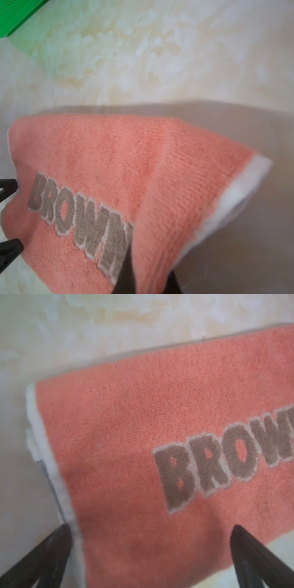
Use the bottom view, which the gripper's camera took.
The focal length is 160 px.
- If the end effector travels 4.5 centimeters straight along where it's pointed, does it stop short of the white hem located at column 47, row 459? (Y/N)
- N
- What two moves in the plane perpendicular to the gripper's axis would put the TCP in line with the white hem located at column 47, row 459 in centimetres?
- left 5.7 centimeters, up 3.7 centimeters
